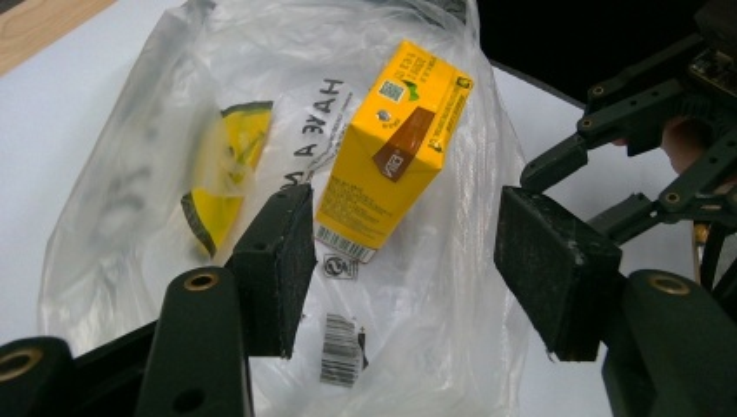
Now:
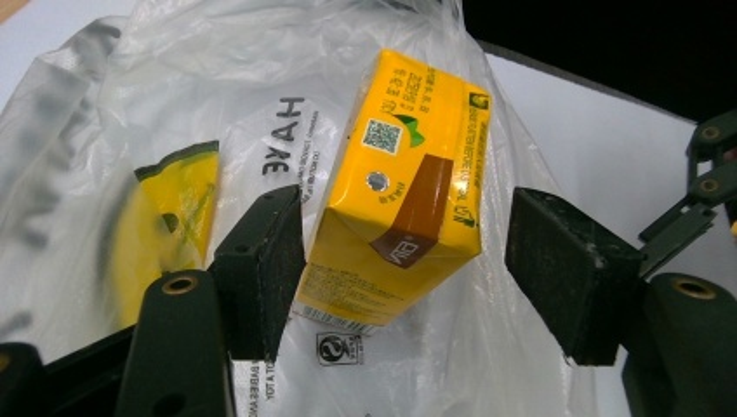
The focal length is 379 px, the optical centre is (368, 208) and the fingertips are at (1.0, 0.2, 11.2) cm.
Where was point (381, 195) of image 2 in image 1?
[384, 123]
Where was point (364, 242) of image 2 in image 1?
[368, 155]
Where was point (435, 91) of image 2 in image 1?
[433, 70]
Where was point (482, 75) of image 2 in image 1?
[487, 85]
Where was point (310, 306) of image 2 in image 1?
[323, 226]
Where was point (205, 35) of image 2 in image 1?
[276, 17]
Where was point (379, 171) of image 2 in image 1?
[386, 109]
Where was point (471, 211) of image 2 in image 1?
[441, 143]
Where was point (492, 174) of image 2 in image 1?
[479, 158]
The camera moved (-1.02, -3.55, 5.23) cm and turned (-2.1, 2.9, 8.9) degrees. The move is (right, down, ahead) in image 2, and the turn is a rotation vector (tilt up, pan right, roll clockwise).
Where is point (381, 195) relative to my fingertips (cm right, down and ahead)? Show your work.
In image 1: (384, 123)
Lens distortion: small
Without the rotation = (384, 123) rotated by (2.1, -2.9, -8.9) degrees = (350, 108)
Shift in y = 108 − 195 = -87 px
Pixels from centre = 108 − 208 = -100 px
Depth = (focal length × move down − pixels from centre × move ahead) / shift = (379 × (-3.55) − (-100) × 5.23) / (-87) = (-1345.45 − (-523)) / (-87) = -822.45 / (-87) = 9.5 cm
Right of the camera = (x − centre x) × depth / focal length = (381 − 368) × 9.5 / 379 = 0.3 cm
Down from the camera = (y − centre y) × depth / focal length = (195 − 208) × 9.5 / 379 = -0.3 cm
From the fingertips = (right, down, depth) − fingertips = (0.3, -0.3, 9.5) − (1.0, 0.2, 11.2) = (-0.7, -0.5, -1.7) cm
Between the fingers? yes
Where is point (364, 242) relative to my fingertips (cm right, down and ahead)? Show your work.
In image 1: (368, 155)
Lens distortion: small
Without the rotation = (368, 155) rotated by (2.1, -2.9, -8.9) degrees = (339, 143)
Shift in y = 143 − 242 = -99 px
Pixels from centre = 143 − 208 = -65 px
Depth = (focal length × move down − pixels from centre × move ahead) / shift = (379 × (-3.55) − (-65) × 5.23) / (-99) = (-1345.45 − (-339.95)) / (-99) = -1005.5 / (-99) = 10.2 cm
Right of the camera = (x − centre x) × depth / focal length = (364 − 368) × 10.2 / 379 = -0.1 cm
Down from the camera = (y − centre y) × depth / focal length = (242 − 208) × 10.2 / 379 = 0.9 cm
From the fingertips = (right, down, depth) − fingertips = (-0.1, 0.9, 10.2) − (1.0, 0.2, 11.2) = (-1.1, 0.7, -1.0) cm
Between the fingers? yes
